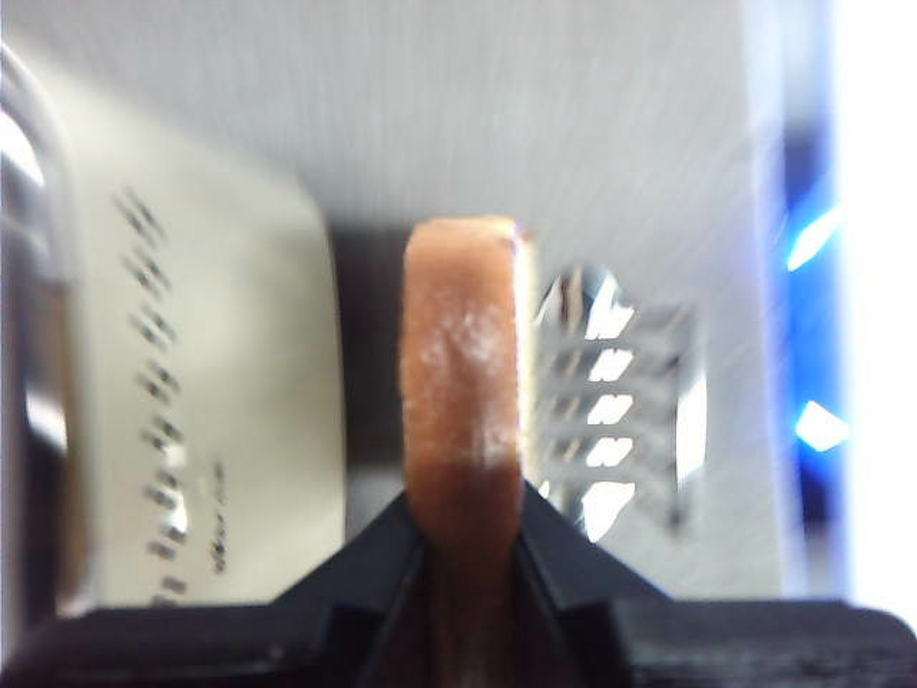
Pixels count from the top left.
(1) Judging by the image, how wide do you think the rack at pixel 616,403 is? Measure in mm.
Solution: Close to 72 mm.
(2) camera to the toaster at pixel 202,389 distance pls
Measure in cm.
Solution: 18.7 cm from the camera.
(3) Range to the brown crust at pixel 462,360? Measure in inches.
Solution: Looks like 3.6 in.
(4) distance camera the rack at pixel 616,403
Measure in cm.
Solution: Around 28.6 cm.
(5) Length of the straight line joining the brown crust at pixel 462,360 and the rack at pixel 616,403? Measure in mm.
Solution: It's about 207 mm.
